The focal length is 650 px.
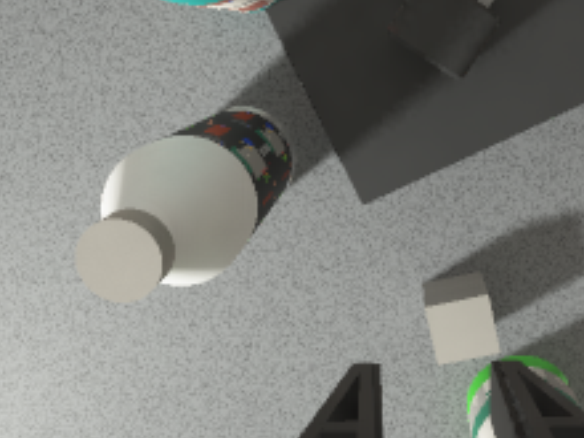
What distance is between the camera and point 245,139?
32.3 centimetres

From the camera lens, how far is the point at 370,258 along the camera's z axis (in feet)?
1.358

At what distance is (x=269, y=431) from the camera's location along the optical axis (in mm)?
460

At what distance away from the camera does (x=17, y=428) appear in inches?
19.25

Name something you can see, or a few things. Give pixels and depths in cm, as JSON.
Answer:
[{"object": "plug", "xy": [447, 17], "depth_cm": 27.8}, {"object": "block", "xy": [460, 317], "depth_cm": 37.6}, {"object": "box", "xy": [518, 70], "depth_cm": 31.5}, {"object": "bottle", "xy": [187, 205], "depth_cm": 25.5}]
